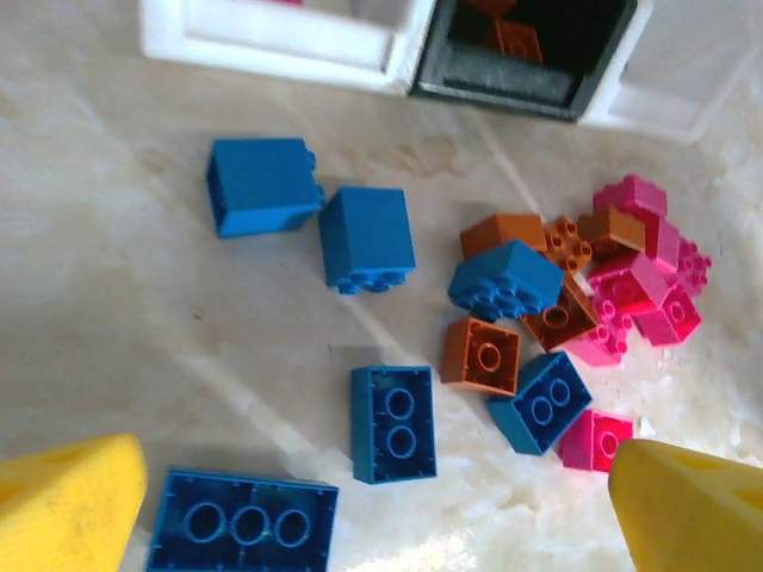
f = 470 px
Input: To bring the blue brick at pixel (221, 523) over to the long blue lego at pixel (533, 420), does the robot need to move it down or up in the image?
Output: Up
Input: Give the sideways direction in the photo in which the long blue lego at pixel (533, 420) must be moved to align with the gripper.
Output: Left
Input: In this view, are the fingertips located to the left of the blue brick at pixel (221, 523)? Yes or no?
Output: No
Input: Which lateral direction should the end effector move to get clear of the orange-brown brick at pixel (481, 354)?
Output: Left
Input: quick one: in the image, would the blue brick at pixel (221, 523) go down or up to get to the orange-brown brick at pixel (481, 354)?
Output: Up
